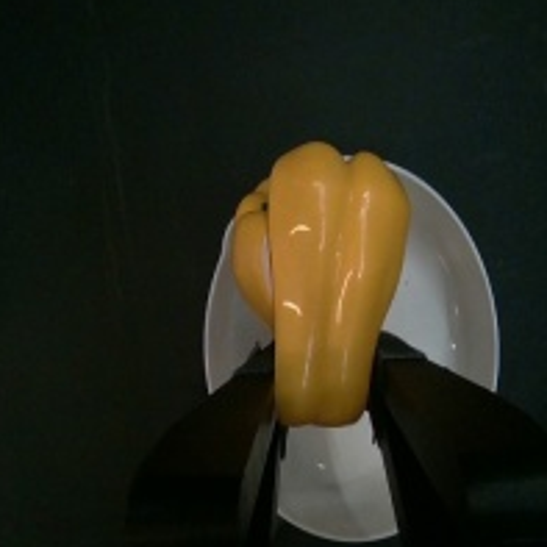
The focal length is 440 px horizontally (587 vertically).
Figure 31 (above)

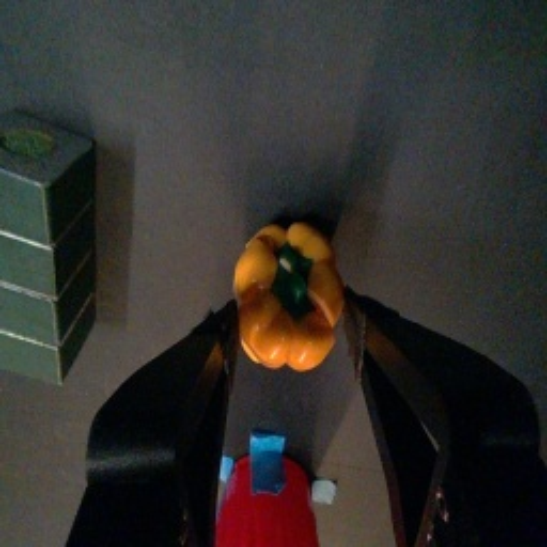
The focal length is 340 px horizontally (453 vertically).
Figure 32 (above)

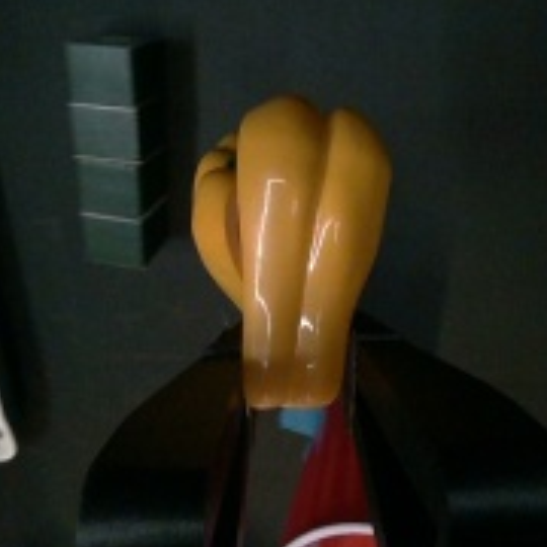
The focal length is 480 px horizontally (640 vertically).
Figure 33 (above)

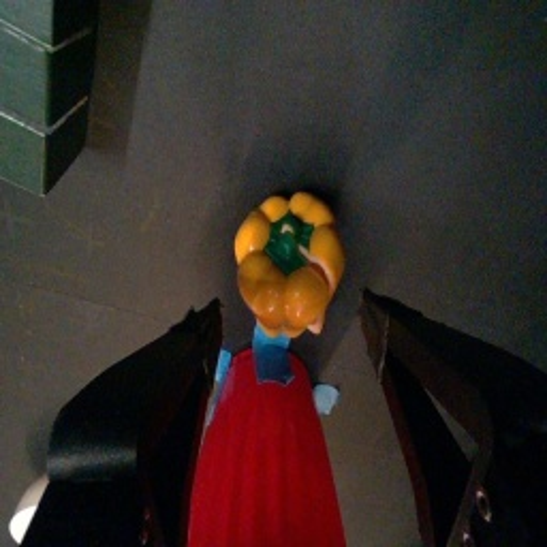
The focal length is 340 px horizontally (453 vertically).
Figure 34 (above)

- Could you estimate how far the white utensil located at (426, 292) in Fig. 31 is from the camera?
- The white utensil located at (426, 292) in Fig. 31 is at a depth of 19.9 cm.
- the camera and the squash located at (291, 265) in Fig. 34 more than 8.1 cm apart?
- yes
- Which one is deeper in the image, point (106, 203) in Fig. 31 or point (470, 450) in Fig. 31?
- Between point (470, 450) in Fig. 31 and point (106, 203) in Fig. 31, the greater distance from the camera belongs to point (106, 203) in Fig. 31.
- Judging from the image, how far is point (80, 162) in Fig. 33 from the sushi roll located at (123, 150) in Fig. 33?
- The vector from point (80, 162) in Fig. 33 to the sushi roll located at (123, 150) in Fig. 33 has a length of 2.5 cm.
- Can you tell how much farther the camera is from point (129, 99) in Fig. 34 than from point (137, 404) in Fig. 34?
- The distance from the camera to point (129, 99) in Fig. 34 minus the distance to point (137, 404) in Fig. 34 comes out to 7.5 cm.
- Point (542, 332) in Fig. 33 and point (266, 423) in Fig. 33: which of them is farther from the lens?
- From the camera's viewpoint, the farther of point (542, 332) in Fig. 33 and point (266, 423) in Fig. 33 is point (266, 423) in Fig. 33.
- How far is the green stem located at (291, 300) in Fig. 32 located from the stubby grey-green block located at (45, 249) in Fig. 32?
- The distance of the green stem located at (291, 300) in Fig. 32 from the stubby grey-green block located at (45, 249) in Fig. 32 is about 10.1 cm.
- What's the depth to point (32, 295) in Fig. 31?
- Point (32, 295) in Fig. 31 has a depth from the camera of 22.7 cm.
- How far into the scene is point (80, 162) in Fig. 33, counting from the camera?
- Point (80, 162) in Fig. 33 appears at a camera distance of 24.9 cm.
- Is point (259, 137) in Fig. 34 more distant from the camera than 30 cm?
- no
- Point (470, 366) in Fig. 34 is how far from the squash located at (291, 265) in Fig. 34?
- distance from the squash located at (291, 265) in Fig. 34 to point (470, 366) in Fig. 34 is roughly 8.3 cm
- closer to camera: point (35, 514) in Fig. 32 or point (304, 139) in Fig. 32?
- From the camera's viewpoint, the closer of point (35, 514) in Fig. 32 and point (304, 139) in Fig. 32 is point (304, 139) in Fig. 32.
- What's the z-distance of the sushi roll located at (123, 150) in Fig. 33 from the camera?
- The camera depth at the sushi roll located at (123, 150) in Fig. 33 is 24.3 cm.
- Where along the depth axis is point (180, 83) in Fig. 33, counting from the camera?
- The camera is separated from point (180, 83) in Fig. 33 by 26.6 cm.
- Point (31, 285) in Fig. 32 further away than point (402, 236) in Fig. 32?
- no
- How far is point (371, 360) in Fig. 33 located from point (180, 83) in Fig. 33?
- The straight-line distance between point (371, 360) in Fig. 33 and point (180, 83) in Fig. 33 is 19.9 cm.
